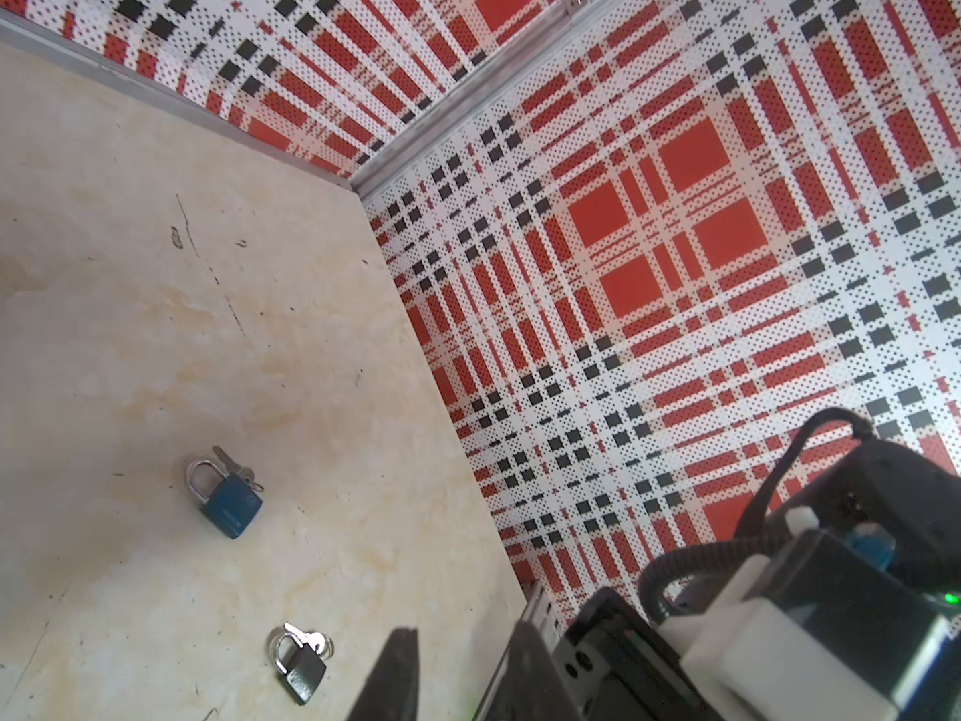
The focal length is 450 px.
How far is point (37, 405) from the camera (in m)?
0.28
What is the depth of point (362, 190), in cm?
79.9
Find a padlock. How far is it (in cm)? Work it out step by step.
Location: (233, 503)
Opposite edges: (193, 461), (254, 516)
Span in pixels = sqrt((254 - 193)^2 + (516 - 461)^2) = 82 px
Actual span ≈ 6.2 cm
Depth = focal length * actual span / span in pixels = 450 * 6.2 / 82 = 34.0 cm
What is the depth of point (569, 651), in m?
0.18
